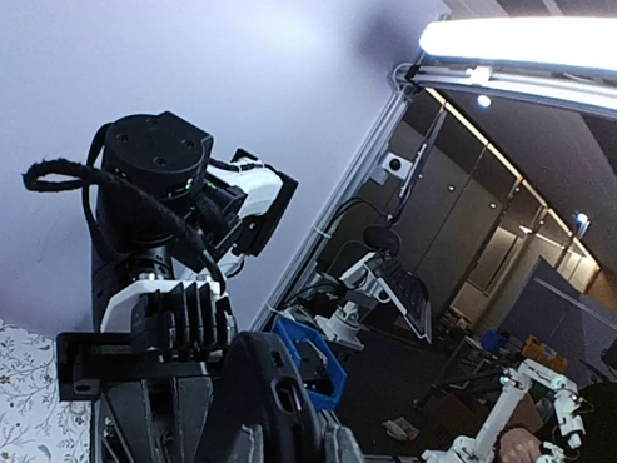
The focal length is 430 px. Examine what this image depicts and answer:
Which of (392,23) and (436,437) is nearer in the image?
(392,23)

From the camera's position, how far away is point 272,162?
0.752m

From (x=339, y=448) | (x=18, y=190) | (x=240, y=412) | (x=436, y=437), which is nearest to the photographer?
(x=339, y=448)

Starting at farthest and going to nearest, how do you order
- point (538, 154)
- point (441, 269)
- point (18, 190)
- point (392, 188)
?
point (441, 269) > point (538, 154) > point (392, 188) > point (18, 190)

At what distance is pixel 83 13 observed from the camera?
21.33 inches

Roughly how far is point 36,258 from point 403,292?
0.660 m

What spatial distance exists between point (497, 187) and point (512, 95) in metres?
4.294

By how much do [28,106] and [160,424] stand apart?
597mm

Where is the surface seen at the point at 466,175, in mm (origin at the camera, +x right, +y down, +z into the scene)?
(1632, -572, 4191)

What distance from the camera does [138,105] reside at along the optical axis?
2.065 ft

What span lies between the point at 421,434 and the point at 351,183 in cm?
235.0

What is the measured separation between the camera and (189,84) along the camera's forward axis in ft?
2.132

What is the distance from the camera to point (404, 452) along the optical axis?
256.2 cm

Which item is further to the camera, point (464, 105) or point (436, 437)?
point (464, 105)

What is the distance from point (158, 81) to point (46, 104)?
187 mm

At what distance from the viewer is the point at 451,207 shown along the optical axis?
423.7 cm

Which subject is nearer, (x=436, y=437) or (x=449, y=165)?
(x=436, y=437)

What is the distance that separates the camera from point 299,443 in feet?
0.267

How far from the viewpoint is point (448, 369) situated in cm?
344.5

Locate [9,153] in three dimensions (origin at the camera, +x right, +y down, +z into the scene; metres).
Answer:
(-0.484, -0.127, 0.567)

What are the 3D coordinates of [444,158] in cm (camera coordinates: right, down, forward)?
(134.8, -71.9, 403.0)

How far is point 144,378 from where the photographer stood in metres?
0.192

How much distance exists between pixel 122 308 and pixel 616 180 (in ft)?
14.125
